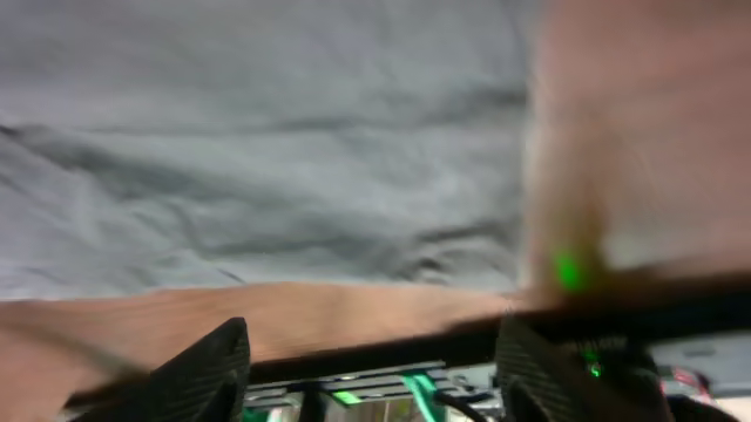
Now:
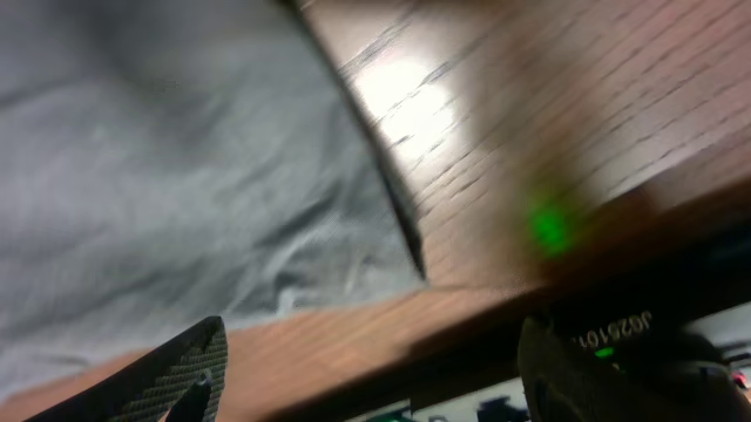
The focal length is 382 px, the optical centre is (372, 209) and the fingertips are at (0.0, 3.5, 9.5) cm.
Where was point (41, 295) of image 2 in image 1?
[254, 231]
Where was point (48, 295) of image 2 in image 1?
[259, 233]
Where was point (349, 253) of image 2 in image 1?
[484, 260]
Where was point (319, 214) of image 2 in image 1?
[474, 233]
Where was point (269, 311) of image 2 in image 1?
[407, 280]
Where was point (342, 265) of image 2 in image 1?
[475, 266]
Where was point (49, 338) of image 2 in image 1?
[244, 260]
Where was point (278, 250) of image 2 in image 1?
[430, 245]
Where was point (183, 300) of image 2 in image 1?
[353, 259]
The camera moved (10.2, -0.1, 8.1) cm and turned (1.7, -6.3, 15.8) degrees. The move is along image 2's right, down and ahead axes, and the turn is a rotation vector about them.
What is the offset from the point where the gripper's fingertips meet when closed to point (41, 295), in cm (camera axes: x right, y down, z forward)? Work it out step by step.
In image 1: (254, 231)
Lens distortion: small
With the camera's turn undone = (254, 231) rotated by (-1.7, 6.3, -15.8) degrees = (309, 266)
Disparity in x = 309 − 41 = 268 px
Pixels from centre = 309 − 372 = -63 px
Depth = (focal length × move right − pixels from centre × move ahead) / disparity = (382 × 10.2 − (-63) × 8.1) / 268 = (3896.4 − (-510.3)) / 268 = 4406.7 / 268 = 16.4 cm
Right of the camera ≈ -14.4 cm
Down from the camera ≈ 3.8 cm
Offset = (right, down, depth) − fingertips = (-14.4, 3.8, 16.4) − (0.0, 3.5, 9.5) = (-14.4, 0.3, 6.9) cm
Would the fingertips close on that exact spot? no
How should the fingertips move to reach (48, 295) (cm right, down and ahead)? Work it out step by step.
In image 1: (259, 233)
Lens distortion: small
With the camera's turn undone = (259, 233) rotated by (-1.7, 6.3, -15.8) degrees = (315, 267)
Disparity in x = 315 − 48 = 267 px
Pixels from centre = 315 − 372 = -57 px
Depth = (focal length × move right − pixels from centre × move ahead) / disparity = (382 × 10.2 − (-57) × 8.1) / 267 = (3896.4 − (-461.7)) / 267 = 4358.1 / 267 = 16.3 cm
Right of the camera ≈ -14.0 cm
Down from the camera ≈ 3.7 cm
Offset = (right, down, depth) − fingertips = (-14.0, 3.7, 16.3) − (0.0, 3.5, 9.5) = (-14.0, 0.2, 6.8) cm
Would the fingertips close on that exact spot? no
